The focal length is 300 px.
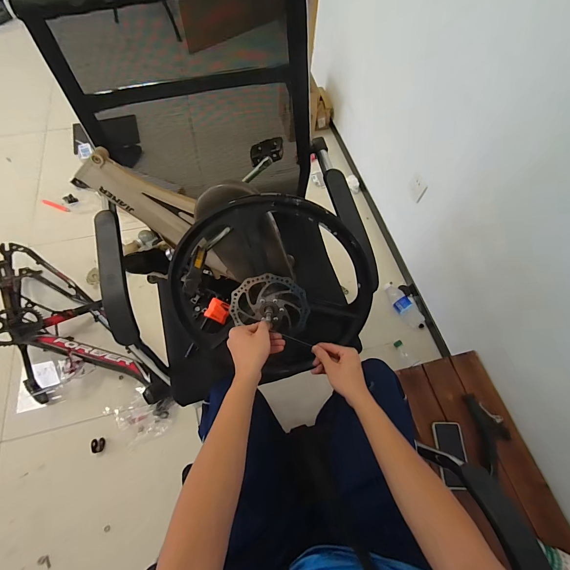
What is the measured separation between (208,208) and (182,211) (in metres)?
0.087

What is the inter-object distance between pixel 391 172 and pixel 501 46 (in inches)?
21.15

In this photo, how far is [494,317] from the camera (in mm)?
929

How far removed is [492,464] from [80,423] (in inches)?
51.28

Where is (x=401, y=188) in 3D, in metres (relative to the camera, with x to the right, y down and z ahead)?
(0.465, -0.387, 1.196)

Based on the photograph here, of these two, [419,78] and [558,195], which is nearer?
[558,195]

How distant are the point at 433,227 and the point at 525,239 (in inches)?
13.31

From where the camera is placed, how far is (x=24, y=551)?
2.851 feet

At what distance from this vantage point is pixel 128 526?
91.0 cm

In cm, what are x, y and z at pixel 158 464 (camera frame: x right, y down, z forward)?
(-42.2, 60.0, 99.7)

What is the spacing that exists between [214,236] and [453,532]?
57.8 cm

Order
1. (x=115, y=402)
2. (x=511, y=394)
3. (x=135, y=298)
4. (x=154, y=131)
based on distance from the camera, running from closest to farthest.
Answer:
(x=511, y=394)
(x=115, y=402)
(x=135, y=298)
(x=154, y=131)

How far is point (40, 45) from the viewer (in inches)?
18.82

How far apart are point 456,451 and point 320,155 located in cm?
87.3

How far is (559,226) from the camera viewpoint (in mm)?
668

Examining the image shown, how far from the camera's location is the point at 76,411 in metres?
1.067

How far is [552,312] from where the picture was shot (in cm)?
73.7

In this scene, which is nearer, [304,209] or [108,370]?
[304,209]

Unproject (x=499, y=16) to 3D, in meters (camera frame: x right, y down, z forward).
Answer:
(0.515, -0.644, 0.715)

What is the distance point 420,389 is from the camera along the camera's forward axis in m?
0.935

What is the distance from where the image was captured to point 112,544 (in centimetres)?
88.6

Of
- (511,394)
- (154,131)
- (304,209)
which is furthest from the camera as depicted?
(154,131)

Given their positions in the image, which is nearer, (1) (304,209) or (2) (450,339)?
(1) (304,209)
